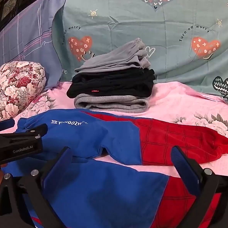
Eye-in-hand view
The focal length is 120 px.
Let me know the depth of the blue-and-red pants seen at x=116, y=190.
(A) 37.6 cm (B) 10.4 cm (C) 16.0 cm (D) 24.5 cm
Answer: C
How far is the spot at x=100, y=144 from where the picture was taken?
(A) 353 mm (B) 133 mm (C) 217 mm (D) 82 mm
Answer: C
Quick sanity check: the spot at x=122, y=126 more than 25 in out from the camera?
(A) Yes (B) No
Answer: B
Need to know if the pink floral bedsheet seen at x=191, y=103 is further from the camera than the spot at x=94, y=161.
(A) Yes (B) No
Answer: A
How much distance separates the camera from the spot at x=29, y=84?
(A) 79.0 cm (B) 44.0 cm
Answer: B
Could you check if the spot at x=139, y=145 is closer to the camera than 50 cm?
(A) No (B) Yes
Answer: B
